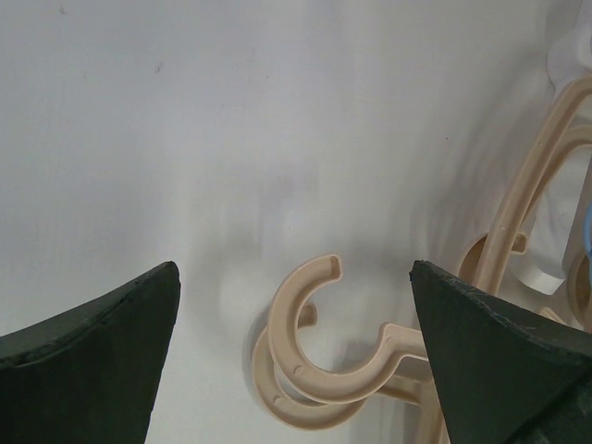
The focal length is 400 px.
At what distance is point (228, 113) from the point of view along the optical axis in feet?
0.883

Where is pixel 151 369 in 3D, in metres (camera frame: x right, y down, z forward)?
(-0.043, 0.044, 0.118)

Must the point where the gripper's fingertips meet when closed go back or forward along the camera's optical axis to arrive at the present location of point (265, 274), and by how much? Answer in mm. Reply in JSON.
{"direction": "forward", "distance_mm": 111}

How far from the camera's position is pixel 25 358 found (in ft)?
0.213

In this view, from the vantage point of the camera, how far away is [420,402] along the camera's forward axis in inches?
10.13

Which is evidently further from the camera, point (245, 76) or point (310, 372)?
point (245, 76)

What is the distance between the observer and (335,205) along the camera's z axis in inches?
10.71

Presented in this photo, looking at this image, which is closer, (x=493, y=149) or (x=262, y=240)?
(x=262, y=240)

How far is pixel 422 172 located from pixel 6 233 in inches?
10.75

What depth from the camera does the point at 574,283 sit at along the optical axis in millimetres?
273

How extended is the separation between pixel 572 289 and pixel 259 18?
0.951ft

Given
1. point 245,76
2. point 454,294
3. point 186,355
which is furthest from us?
point 245,76

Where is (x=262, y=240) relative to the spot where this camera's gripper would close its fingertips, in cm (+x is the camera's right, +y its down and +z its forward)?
(-2.2, -0.7, 11.3)

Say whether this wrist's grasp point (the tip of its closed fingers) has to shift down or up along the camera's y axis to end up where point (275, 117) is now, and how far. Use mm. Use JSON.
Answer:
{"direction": "up", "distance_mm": 91}

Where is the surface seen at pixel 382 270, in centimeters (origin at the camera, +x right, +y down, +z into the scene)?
(5.9, 3.3, 27.2)

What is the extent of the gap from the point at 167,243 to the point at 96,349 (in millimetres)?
172

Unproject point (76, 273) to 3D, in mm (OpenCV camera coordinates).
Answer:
(-135, 32, 244)

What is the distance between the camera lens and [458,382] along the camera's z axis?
0.108 m

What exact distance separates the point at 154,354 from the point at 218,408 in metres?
0.146

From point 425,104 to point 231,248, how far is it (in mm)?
174

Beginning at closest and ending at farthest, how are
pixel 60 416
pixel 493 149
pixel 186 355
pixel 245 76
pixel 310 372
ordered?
pixel 60 416, pixel 310 372, pixel 186 355, pixel 245 76, pixel 493 149

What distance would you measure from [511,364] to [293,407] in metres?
0.195

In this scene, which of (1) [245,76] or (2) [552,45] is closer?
(1) [245,76]

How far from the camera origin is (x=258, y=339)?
25.3cm

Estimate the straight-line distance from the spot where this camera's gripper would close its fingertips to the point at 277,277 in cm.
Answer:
11.4

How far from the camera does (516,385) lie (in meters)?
0.080

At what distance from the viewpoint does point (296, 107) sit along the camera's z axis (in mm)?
276
